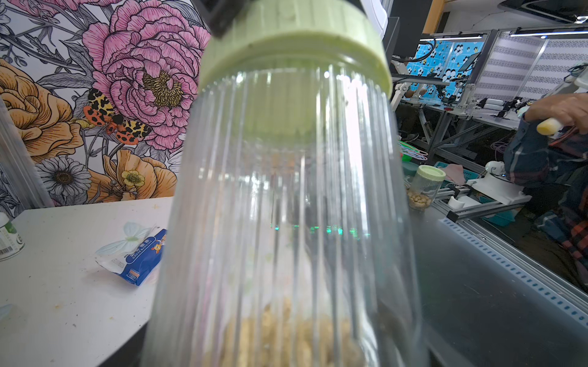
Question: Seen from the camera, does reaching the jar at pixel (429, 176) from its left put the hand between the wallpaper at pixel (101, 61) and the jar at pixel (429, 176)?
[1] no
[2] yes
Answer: 2

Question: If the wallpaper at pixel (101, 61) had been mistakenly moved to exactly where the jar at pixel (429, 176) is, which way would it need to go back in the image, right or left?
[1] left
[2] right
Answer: 1

